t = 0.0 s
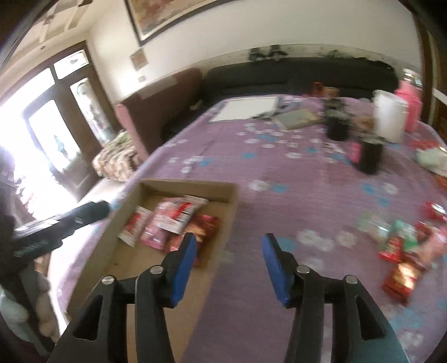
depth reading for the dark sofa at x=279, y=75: 1.085 m
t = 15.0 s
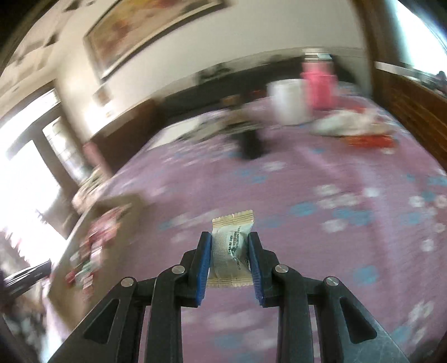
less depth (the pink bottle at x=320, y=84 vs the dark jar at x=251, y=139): the dark jar
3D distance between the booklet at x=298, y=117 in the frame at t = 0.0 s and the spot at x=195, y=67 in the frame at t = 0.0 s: 1.702 m
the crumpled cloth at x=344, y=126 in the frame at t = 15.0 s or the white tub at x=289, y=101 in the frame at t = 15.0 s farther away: the white tub
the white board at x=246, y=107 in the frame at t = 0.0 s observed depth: 0.507 m
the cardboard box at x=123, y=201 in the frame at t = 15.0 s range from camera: 0.324 m
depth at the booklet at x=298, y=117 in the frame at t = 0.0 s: 0.385 m
